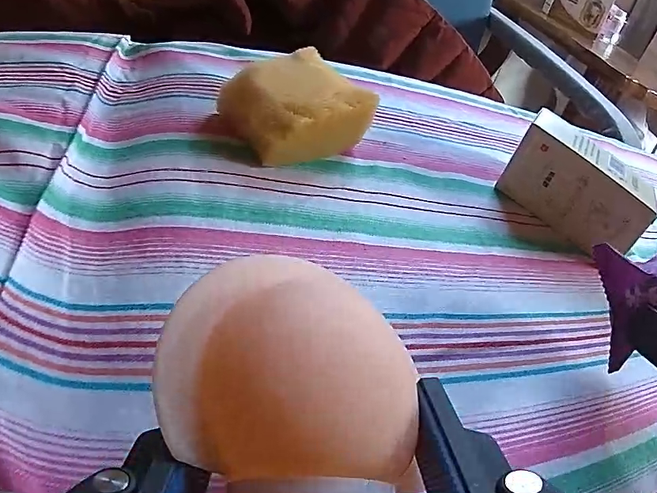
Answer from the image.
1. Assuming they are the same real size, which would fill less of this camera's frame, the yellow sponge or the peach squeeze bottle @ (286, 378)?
the yellow sponge
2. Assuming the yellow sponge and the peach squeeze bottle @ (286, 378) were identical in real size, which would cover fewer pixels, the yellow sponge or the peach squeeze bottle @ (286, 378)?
the yellow sponge
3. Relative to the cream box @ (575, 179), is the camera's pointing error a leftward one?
yes
